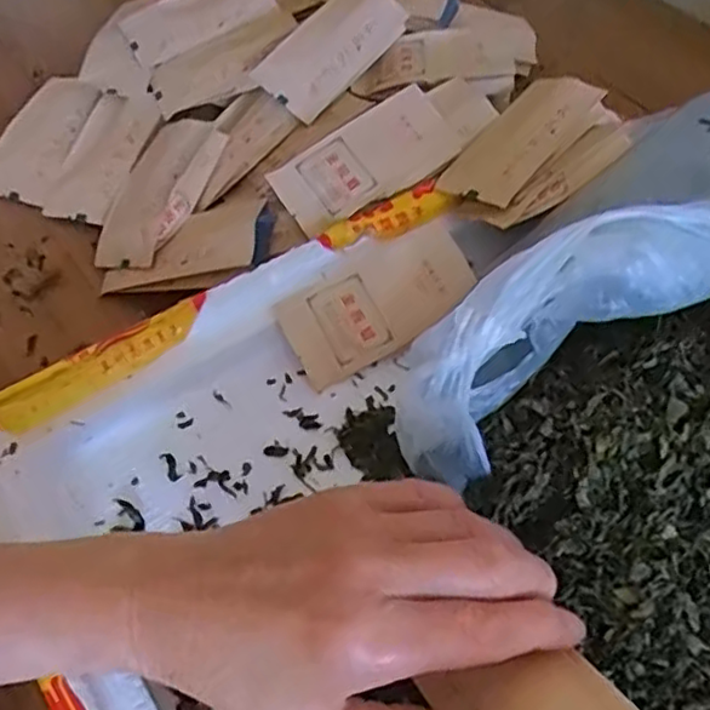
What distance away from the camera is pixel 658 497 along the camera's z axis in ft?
1.027

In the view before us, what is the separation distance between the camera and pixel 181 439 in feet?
1.209

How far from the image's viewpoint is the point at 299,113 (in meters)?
0.481

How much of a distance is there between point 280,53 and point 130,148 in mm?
117

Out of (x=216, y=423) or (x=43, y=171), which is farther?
(x=43, y=171)

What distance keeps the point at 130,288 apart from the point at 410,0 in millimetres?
278

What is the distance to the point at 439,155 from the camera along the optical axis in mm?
441

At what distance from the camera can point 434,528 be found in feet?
0.832

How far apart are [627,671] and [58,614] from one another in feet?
0.708

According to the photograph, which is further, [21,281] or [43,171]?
[43,171]

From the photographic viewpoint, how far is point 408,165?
0.433 metres

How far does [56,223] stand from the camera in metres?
0.472

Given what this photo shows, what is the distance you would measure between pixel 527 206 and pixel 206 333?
0.620 feet

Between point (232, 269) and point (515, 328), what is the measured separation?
169 millimetres

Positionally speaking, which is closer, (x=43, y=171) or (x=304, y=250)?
(x=304, y=250)

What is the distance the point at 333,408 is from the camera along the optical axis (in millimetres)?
385

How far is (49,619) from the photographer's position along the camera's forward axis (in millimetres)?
248

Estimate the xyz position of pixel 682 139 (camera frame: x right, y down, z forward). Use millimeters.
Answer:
(189, -124, 422)

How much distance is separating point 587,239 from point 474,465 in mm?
112

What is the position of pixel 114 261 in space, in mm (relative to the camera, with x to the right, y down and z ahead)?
(-148, -58, 452)

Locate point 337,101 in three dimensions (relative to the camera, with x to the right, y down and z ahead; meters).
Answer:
(-0.012, -0.167, 0.481)

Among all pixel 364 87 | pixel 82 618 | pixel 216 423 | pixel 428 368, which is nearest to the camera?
pixel 82 618

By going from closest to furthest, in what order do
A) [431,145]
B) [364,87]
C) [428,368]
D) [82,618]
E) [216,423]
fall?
[82,618] → [428,368] → [216,423] → [431,145] → [364,87]
